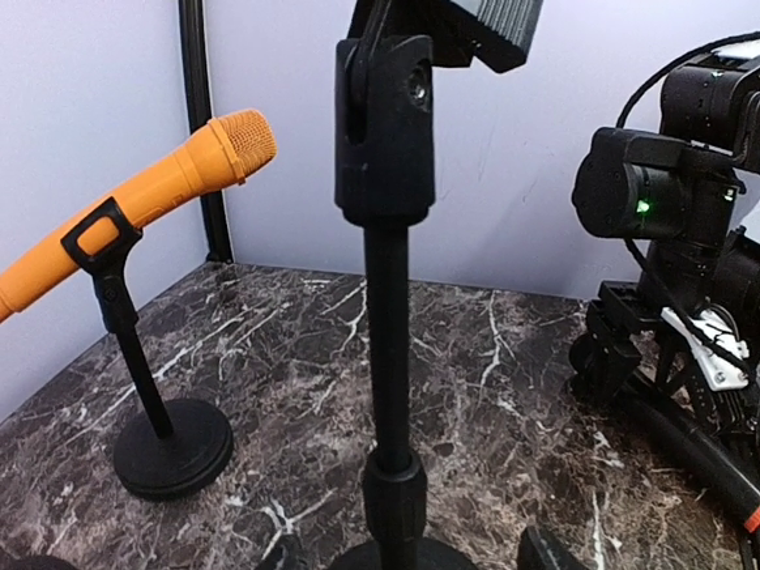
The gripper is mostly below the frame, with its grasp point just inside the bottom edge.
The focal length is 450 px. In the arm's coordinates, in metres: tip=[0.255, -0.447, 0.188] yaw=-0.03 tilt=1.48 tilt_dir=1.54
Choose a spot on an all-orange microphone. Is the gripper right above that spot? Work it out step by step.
All-orange microphone: at (233, 147)
Where the gripper would land: below the picture
Offset right in the picture ≈ -0.108 m
Offset up in the picture ≈ 0.213 m
Picture right, in the arm's axes = (cos(yaw), sin(yaw)) = (cos(-0.03), sin(-0.03)) = (1.000, -0.030)
Picture up, in the arm's axes = (-sin(yaw), cos(yaw)) = (0.030, 1.000)
Move = offset right × picture right + offset up × picture up = -0.108 × (1.000, -0.030) + 0.213 × (0.030, 1.000) = (-0.102, 0.216) m
Goal = tip + move = (0.255, -0.447) + (-0.102, 0.216) = (0.153, -0.231) m
Distance to move = √((-0.102)² + 0.216²) = 0.239 m
Lined up (within 0.02 m)? 0.239 ≥ 0.02, so no
